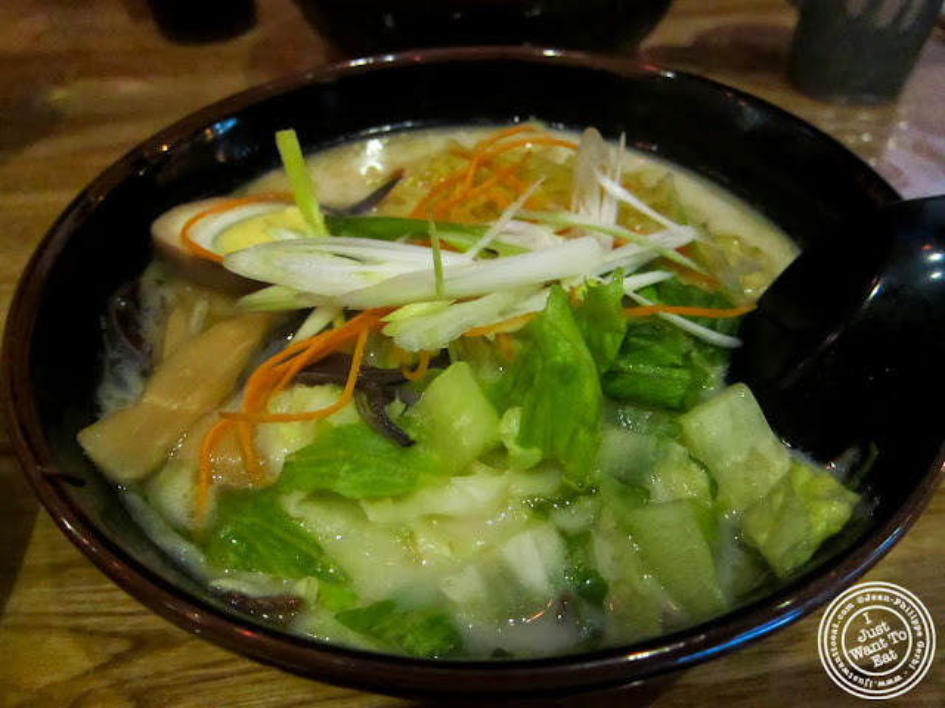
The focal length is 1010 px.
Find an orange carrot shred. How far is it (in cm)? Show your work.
Location: (319, 412)
Edges: (225, 419), (363, 354)
Apparent size = sqrt((363 - 225)^2 + (419 - 354)^2) = 153 px
True size: about 3.0 cm
Distance = focal length * true size / apparent size = 1010 * 3.0 / 153 = 19.8 cm
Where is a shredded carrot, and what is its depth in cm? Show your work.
Location: (285, 373)
Edges: (236, 432), (387, 307)
Apparent size = sqrt((387 - 236)^2 + (432 - 307)^2) = 196 px
True size: about 4.0 cm
Distance = focal length * true size / apparent size = 1010 * 4.0 / 196 = 20.6 cm
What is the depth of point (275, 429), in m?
0.205
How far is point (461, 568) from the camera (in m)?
0.191
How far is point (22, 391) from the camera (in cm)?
19.2
